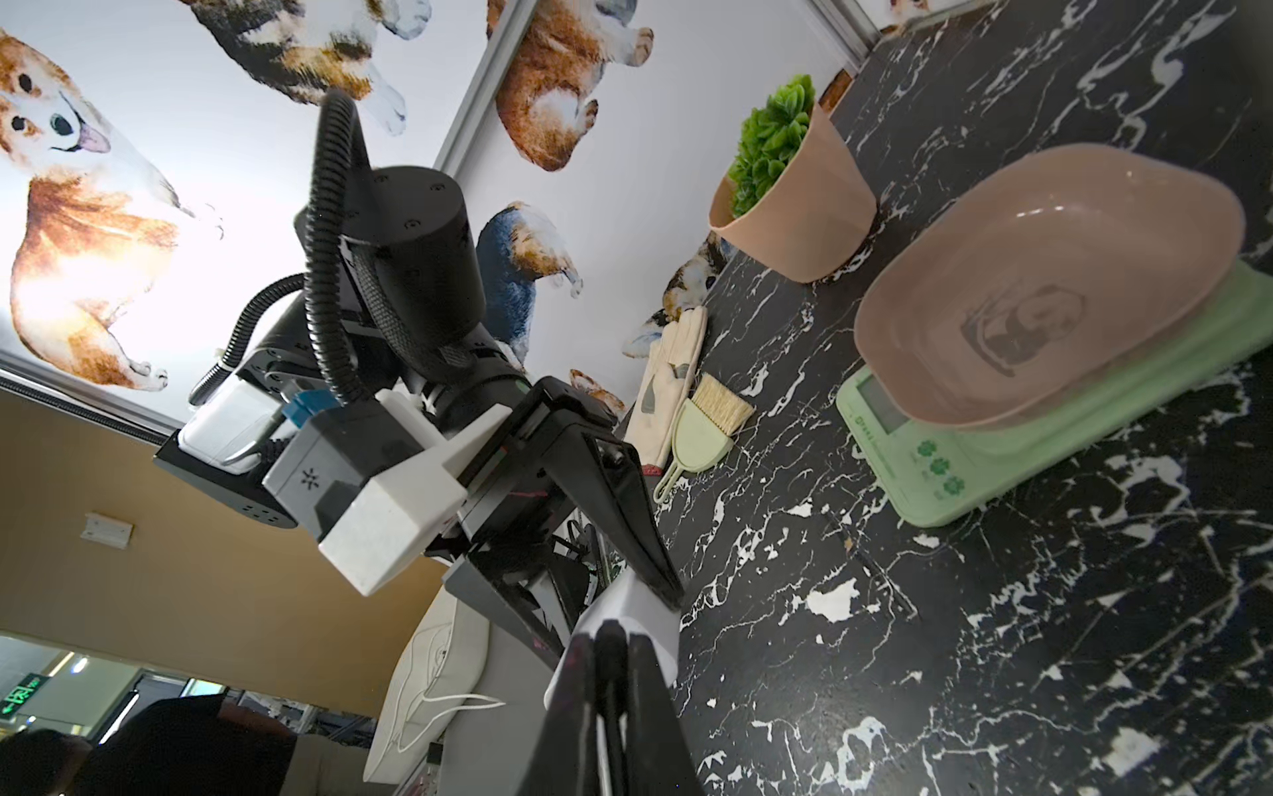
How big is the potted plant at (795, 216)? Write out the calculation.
Real size ≈ 16.6 cm
Endpoints: (744, 122), (827, 274)
Apparent size = √((827 − 744)² + (274 − 122)²) = 173 px
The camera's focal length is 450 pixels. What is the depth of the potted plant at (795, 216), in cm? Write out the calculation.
Distance = focal length × real size ÷ apparent size = 450 × 16.6 ÷ 173 = 43.2 cm
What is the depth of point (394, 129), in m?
0.61
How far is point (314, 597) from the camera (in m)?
1.10
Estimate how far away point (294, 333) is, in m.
0.24
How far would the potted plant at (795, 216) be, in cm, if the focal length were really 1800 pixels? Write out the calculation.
Distance = focal length × real size ÷ apparent size = 1800 × 16.6 ÷ 173 = 172.7 cm
